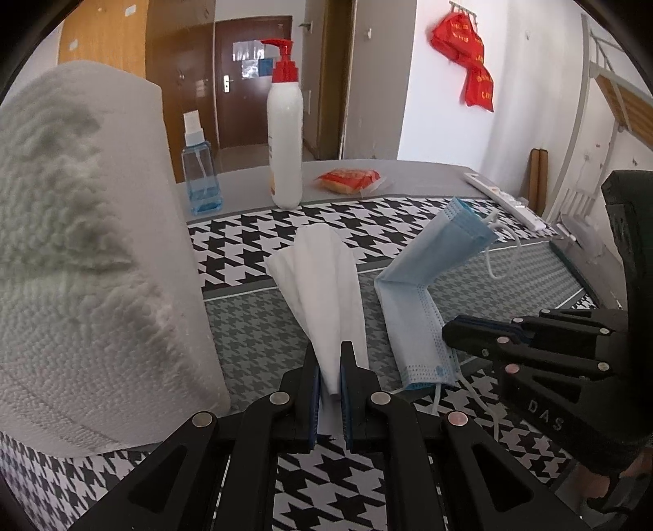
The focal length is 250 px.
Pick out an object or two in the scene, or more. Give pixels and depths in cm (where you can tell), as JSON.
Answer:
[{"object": "folded white tissue", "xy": [323, 282], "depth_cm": 13.0}, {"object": "white pump bottle", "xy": [286, 139], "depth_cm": 22.3}, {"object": "large paper towel roll", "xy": [82, 253]}, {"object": "red snack packet", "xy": [351, 180], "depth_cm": 30.3}, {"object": "blue spray bottle", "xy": [200, 172], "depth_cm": 24.2}]

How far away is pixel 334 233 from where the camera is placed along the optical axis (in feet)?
0.543

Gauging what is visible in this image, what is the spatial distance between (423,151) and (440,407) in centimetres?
144.2

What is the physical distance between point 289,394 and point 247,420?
2.0 centimetres

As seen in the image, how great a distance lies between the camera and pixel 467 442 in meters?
0.053

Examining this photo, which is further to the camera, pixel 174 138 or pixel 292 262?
pixel 174 138

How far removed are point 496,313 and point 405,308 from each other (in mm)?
94

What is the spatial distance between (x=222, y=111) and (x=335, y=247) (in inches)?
145.43

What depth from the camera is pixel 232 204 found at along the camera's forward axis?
289 millimetres

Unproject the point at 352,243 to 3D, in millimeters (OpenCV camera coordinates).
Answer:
(23, -40, 240)

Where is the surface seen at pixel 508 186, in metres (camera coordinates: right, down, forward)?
(1.474, -0.800, 1.551)

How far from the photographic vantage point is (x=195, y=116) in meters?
0.200

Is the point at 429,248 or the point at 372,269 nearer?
the point at 429,248

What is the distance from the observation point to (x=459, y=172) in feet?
1.508

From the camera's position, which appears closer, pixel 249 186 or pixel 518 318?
pixel 518 318

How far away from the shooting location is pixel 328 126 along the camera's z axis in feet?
7.504

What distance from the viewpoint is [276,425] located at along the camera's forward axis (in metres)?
0.069

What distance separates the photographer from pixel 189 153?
0.220 m
